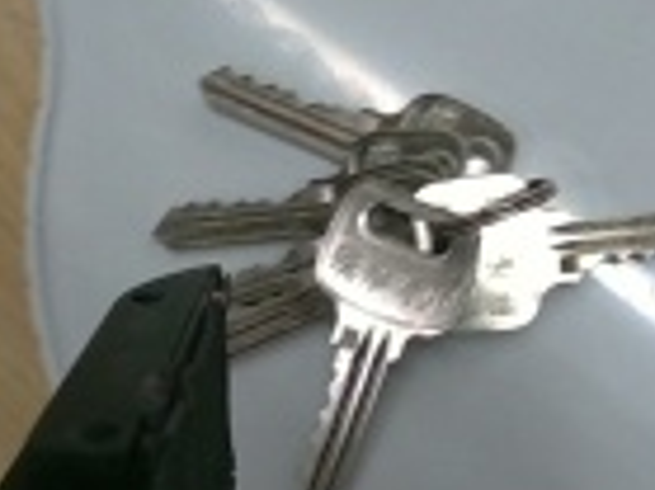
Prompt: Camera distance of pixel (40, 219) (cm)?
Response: 17.1 centimeters

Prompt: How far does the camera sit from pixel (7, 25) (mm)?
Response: 192 millimeters

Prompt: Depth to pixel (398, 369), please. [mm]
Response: 162 millimeters

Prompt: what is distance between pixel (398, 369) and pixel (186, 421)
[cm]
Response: 8.5 centimeters

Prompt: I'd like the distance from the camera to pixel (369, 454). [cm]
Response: 16.1 centimeters

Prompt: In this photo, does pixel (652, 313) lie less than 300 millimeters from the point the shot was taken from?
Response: yes

